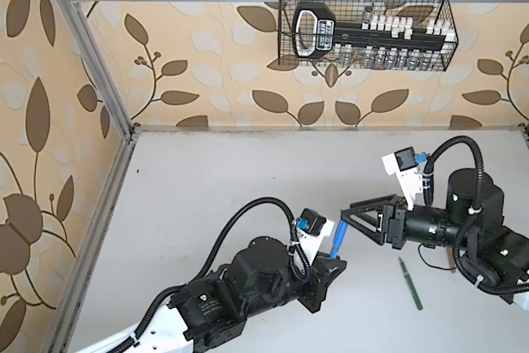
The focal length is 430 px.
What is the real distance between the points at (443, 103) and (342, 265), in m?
0.684
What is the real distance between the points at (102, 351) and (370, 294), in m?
0.576
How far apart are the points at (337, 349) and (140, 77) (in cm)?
83.2
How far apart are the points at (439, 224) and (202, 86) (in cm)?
76.8
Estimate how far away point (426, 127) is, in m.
1.245
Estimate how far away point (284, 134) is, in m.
1.219
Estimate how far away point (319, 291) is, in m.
0.619
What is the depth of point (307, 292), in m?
0.640
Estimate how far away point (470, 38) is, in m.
1.035
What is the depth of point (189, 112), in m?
1.219
